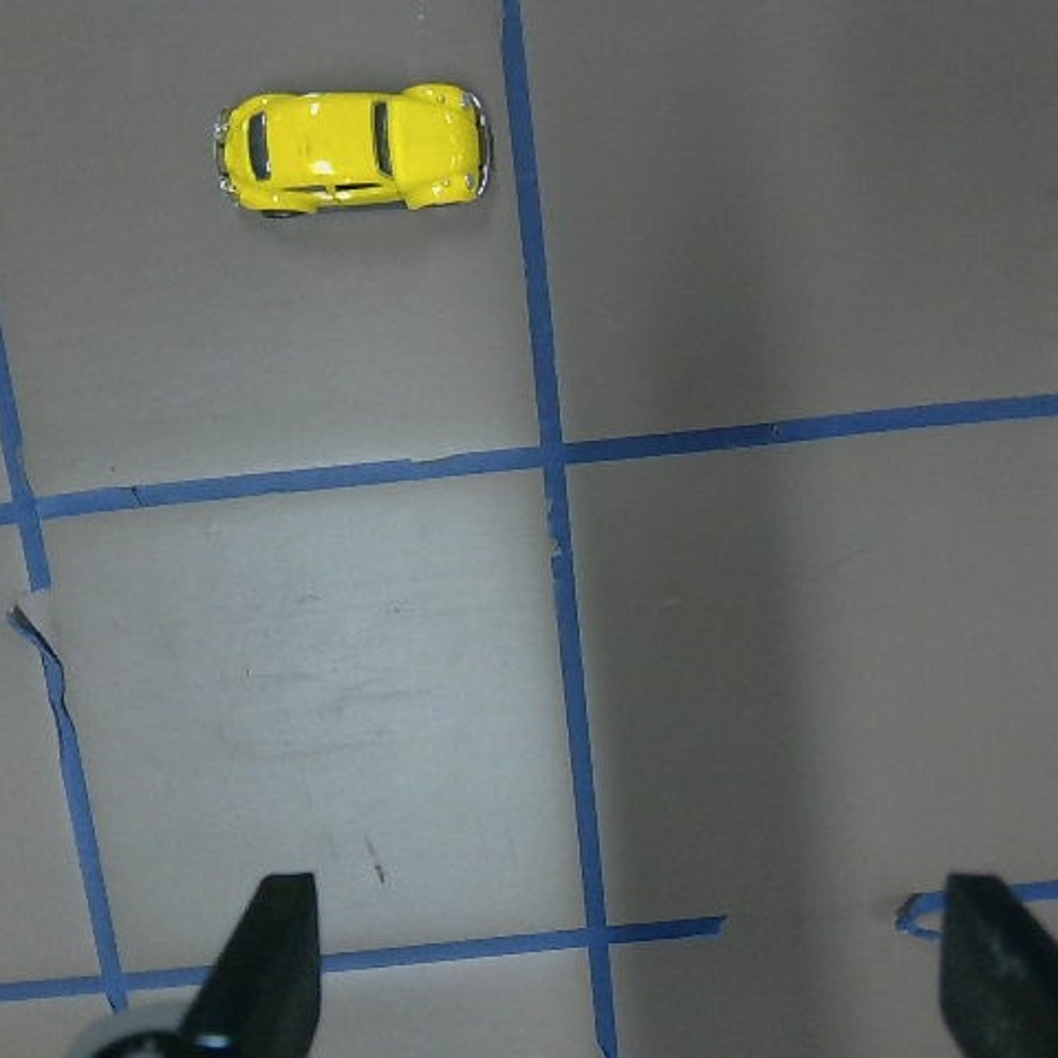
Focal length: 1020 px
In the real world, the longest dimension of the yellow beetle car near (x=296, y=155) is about 11.6 centimetres.
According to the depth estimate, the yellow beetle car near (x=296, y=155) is 41.2 centimetres from the camera.
